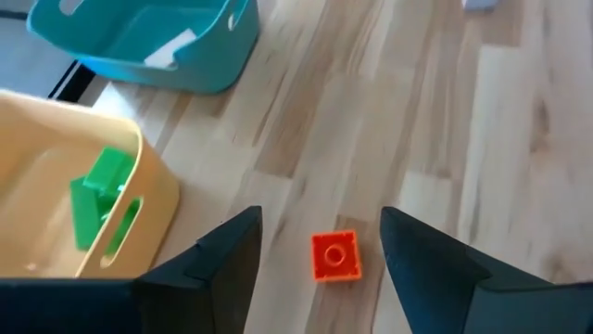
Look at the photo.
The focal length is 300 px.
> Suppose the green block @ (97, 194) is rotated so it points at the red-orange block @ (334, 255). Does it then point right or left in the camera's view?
Right
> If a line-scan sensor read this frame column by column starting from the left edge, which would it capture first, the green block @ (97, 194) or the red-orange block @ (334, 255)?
The green block
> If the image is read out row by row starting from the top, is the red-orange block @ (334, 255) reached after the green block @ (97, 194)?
Yes
